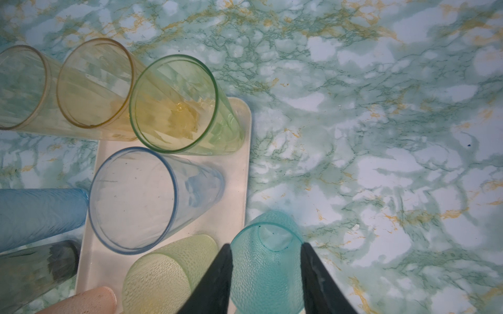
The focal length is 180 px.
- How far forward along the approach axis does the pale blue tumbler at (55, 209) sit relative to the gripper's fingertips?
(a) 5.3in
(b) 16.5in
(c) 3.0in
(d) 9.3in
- a
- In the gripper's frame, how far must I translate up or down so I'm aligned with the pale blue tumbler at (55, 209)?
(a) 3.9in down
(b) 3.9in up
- a
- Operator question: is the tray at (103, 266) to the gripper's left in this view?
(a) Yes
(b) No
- a
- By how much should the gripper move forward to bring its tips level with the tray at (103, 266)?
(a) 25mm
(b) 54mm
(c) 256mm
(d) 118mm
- d
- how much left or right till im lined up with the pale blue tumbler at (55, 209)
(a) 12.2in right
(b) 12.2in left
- b
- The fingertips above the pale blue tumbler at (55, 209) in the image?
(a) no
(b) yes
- a
